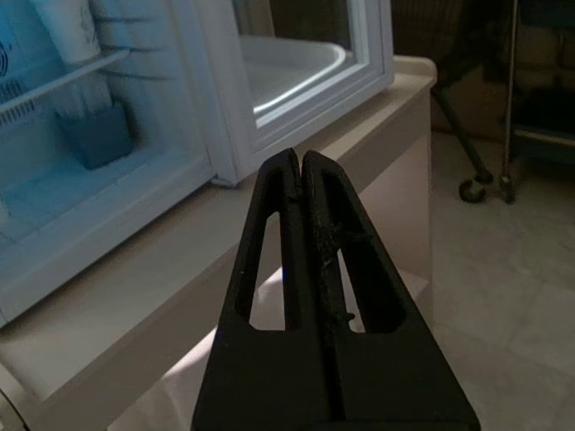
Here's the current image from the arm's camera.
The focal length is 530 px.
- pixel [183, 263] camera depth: 65.4 cm
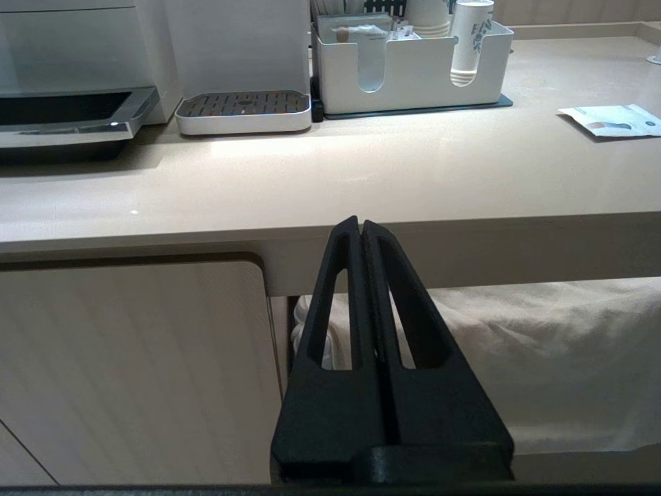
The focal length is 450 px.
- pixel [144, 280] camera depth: 48.0 cm
